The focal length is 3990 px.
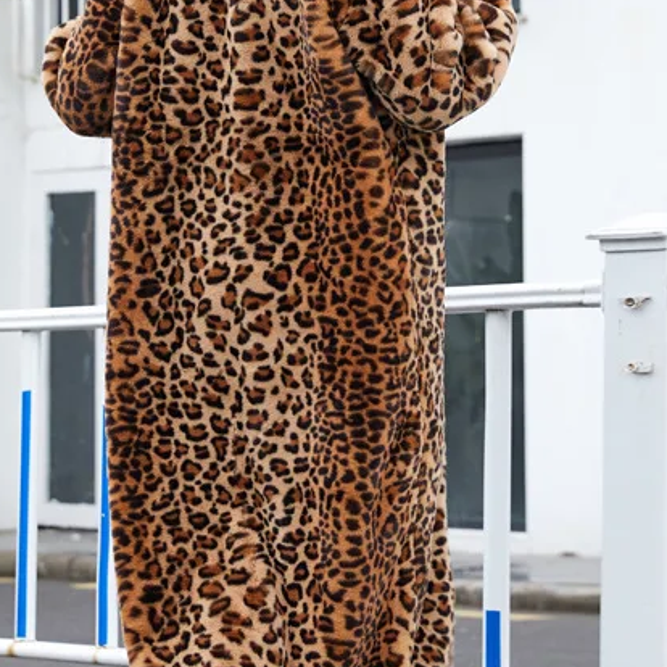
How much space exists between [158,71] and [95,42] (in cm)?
17

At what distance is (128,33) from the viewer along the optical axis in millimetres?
5839

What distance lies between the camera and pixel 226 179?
5.71 m

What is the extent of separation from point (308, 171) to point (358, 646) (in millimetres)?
679

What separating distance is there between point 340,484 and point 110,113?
76 cm

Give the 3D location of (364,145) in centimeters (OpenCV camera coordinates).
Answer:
(4, -26, 562)

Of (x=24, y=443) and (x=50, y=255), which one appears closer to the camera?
(x=24, y=443)

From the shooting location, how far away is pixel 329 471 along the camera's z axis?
18.5ft

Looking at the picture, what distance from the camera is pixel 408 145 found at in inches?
227

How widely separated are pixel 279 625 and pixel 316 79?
0.77 metres

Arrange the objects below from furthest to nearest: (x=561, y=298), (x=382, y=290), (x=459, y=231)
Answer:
1. (x=459, y=231)
2. (x=561, y=298)
3. (x=382, y=290)

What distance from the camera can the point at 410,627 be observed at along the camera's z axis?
229 inches

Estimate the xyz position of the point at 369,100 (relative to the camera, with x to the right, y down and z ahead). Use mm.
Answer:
(51, -330, 5658)

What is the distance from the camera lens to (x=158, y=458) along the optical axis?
577 centimetres

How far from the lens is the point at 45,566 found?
19.3 metres

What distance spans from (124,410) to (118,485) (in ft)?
0.36

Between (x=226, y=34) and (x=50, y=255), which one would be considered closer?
(x=226, y=34)

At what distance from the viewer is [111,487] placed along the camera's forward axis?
5.76 m

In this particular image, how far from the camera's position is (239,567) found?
566 cm

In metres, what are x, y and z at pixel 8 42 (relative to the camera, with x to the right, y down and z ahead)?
(-2.06, -1.85, 25.31)

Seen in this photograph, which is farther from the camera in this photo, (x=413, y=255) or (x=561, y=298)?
(x=561, y=298)

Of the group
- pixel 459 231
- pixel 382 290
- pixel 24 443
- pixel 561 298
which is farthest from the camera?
pixel 459 231

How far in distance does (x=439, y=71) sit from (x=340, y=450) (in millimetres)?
553
